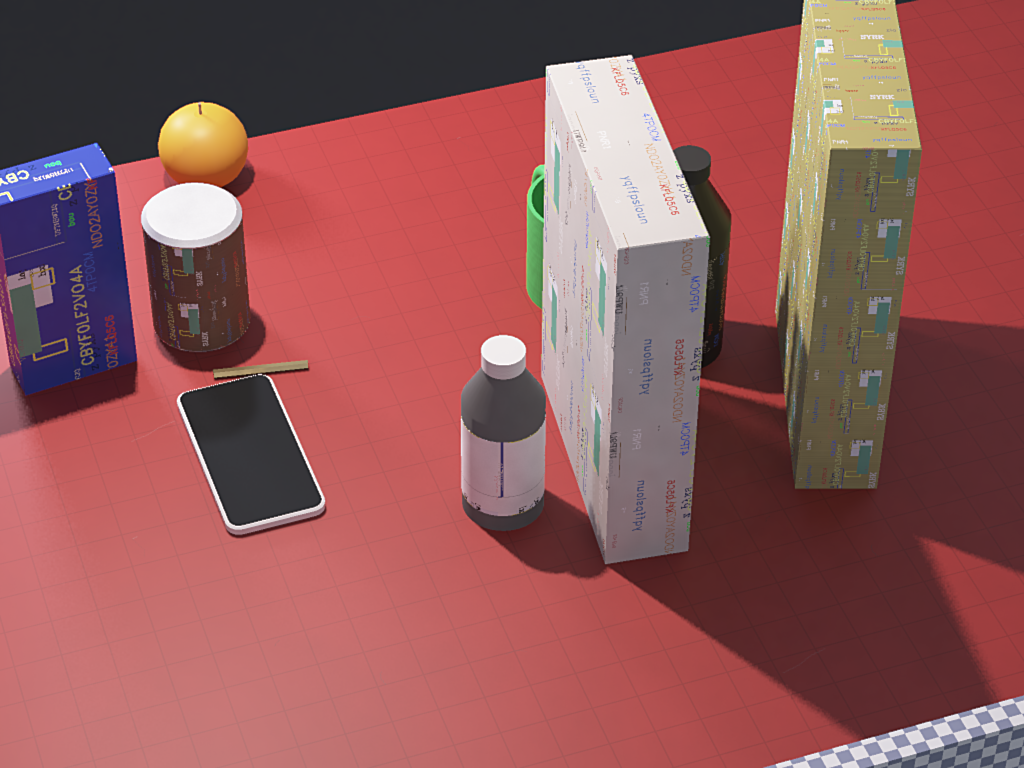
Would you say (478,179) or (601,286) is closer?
(601,286)

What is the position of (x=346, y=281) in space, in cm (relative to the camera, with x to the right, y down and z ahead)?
(-12.8, -7.9, 213.4)

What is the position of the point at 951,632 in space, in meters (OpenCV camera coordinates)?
(0.298, 0.169, 1.869)

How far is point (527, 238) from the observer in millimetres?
2093

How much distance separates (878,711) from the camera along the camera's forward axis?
181.8 cm

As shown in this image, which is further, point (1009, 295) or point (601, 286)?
point (1009, 295)

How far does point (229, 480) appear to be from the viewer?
6.437 feet

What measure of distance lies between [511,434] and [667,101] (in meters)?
0.525

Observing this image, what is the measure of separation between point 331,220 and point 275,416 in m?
0.237

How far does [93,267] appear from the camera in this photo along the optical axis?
198.9cm

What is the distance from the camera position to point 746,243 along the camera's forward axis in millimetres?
2170

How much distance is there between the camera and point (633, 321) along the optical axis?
1.764m

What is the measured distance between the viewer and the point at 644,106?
182.8cm

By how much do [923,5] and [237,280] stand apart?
71.8 cm

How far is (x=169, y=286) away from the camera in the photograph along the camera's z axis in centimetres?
202.9

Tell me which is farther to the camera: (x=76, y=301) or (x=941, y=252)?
(x=941, y=252)

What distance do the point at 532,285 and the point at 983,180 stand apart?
39.6 cm

